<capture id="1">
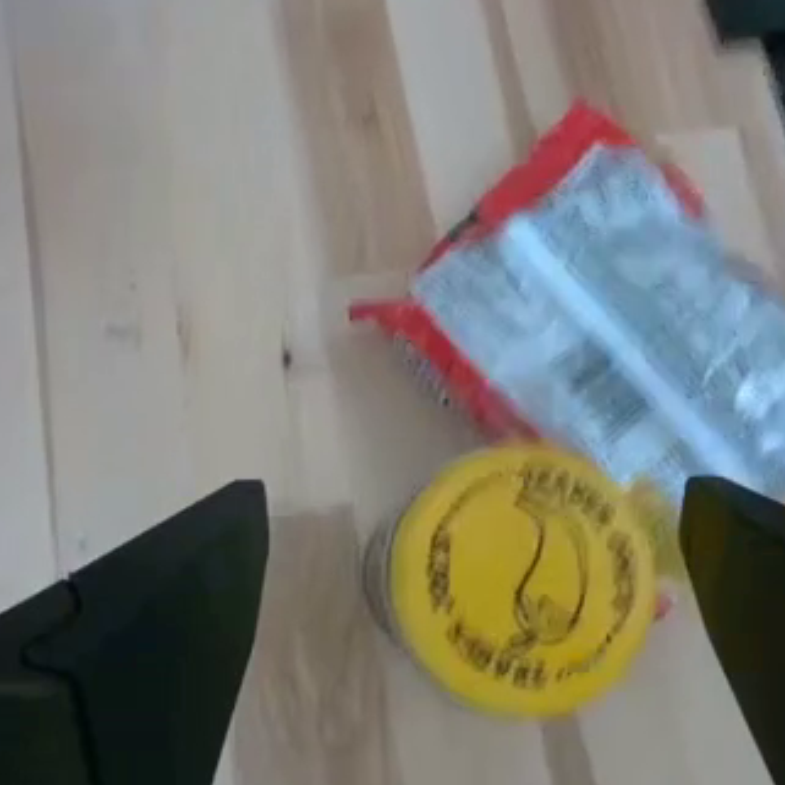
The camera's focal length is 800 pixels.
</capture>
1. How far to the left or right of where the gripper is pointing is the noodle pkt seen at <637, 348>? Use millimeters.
Estimate: 54 millimeters to the right.
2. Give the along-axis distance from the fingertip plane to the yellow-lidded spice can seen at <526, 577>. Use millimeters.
Approx. 23 millimeters.
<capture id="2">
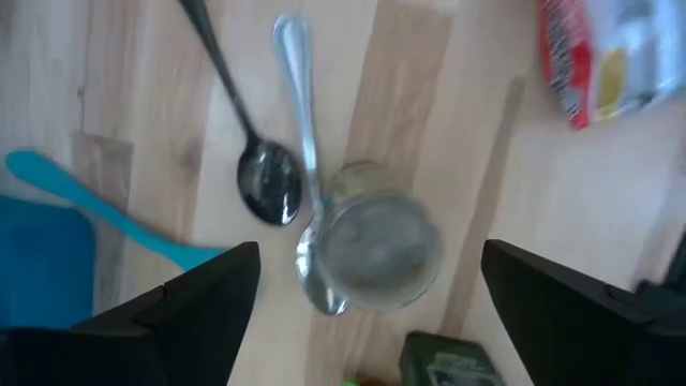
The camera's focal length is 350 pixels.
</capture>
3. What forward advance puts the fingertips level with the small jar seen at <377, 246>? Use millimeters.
The small jar seen at <377, 246>: 11 millimeters.
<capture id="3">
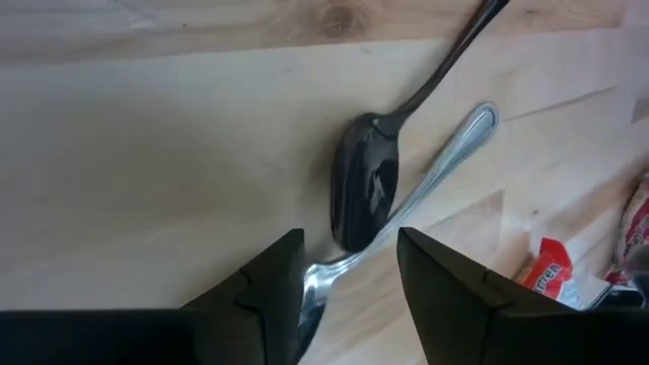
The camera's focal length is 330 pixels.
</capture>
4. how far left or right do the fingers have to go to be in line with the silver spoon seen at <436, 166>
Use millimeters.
From here, 41 millimeters to the right.
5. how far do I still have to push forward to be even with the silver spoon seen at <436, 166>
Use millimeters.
It's 51 millimeters.
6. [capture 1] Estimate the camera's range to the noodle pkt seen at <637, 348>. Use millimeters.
It's about 232 millimeters away.
